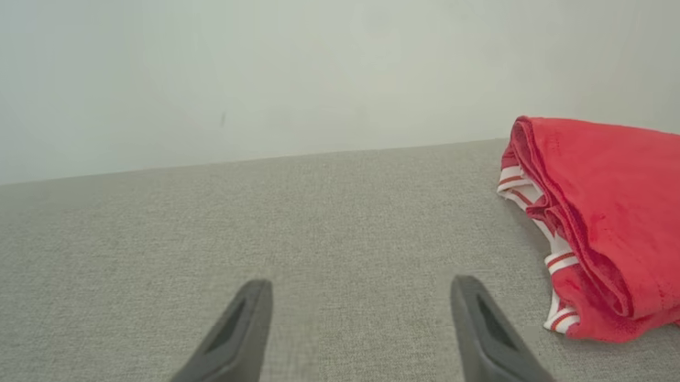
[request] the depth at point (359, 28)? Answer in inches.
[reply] 23.2
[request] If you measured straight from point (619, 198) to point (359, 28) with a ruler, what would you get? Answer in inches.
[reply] 16.6
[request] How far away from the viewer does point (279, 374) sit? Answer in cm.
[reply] 21.0
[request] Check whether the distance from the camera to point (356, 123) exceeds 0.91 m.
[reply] No.
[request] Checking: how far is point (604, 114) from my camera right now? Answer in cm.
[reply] 62.0
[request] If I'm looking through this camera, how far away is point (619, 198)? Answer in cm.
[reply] 23.7
